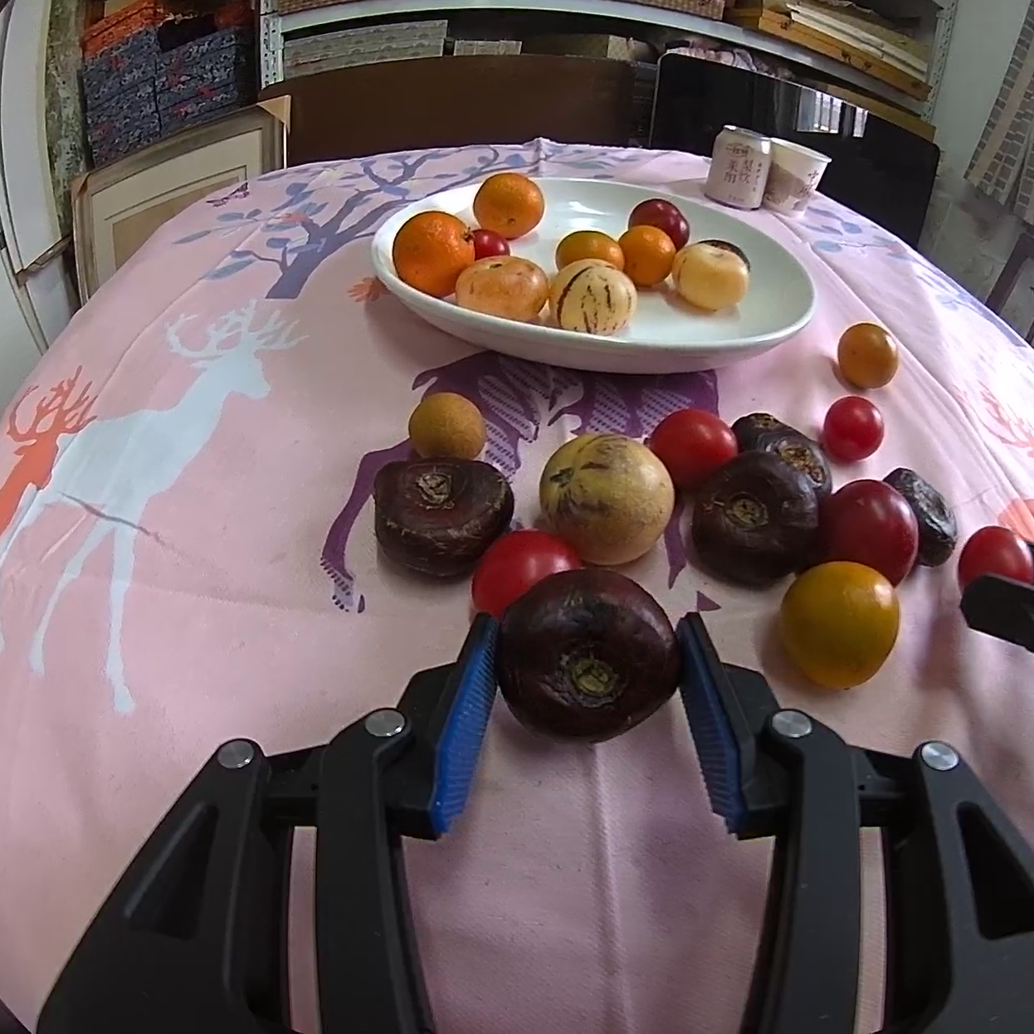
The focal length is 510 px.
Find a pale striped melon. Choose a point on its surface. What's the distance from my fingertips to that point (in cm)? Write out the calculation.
Where the fingertips would meet: pixel (585, 635), depth ≈ 13.1 cm
Pale striped melon: pixel (607, 499), depth ≈ 13.8 cm
Forward = object depth − fingertip depth = 13.8 − 13.1 = 0.7 cm
Right of the fingertips ≈ 0.6 cm
Down from the fingertips ≈ -3.5 cm
Total distance = √(forward² + right² + down²) = √(0.7² + 0.6² + (-3.5)²) = 3.6 cm
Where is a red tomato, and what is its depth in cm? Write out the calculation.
Pixel: (524, 566)
Edges: (470, 594), (561, 539)
Span in pixels = √((561 − 470)² + (594 − 539)²) = 106 px
Real span ≈ 2.9 cm
Distance = focal length × real span ÷ span in pixels = 510 × 2.9 ÷ 106 = 14.0 cm
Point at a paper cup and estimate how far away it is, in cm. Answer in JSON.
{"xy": [797, 173], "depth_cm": 44.0}
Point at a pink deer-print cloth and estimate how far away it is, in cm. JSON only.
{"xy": [179, 620], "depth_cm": 12.2}
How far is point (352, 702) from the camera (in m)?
0.121
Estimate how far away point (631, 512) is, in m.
0.139
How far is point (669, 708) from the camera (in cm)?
13.2
